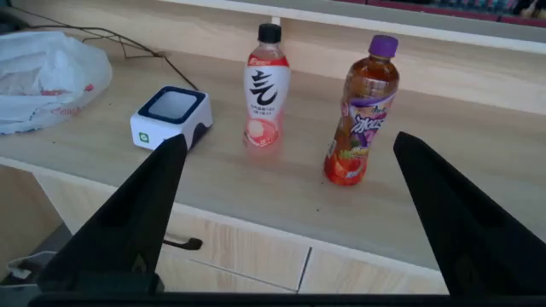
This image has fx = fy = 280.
The photo places the white scanner at <171, 118> at a depth of 436 mm.
In terms of distance to the camera, between the black cap at <270, 33> and the spot at <332, 14> the larger belongs to the spot at <332, 14>.
The camera is separated from the spot at <284, 259> by 416 mm.
